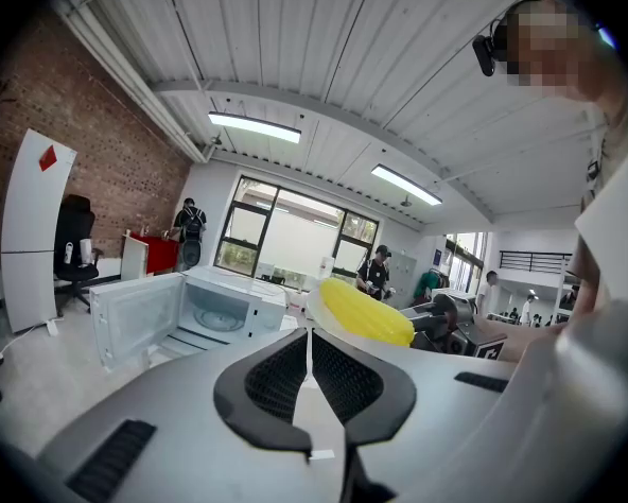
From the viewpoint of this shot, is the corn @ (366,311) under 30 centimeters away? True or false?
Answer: true
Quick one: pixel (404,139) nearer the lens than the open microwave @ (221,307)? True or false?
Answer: false
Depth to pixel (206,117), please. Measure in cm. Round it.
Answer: 187 centimeters
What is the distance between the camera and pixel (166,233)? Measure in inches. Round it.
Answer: 97 inches
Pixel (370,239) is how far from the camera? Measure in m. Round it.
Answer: 4.03 meters
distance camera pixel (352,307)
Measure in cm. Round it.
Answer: 19 centimeters
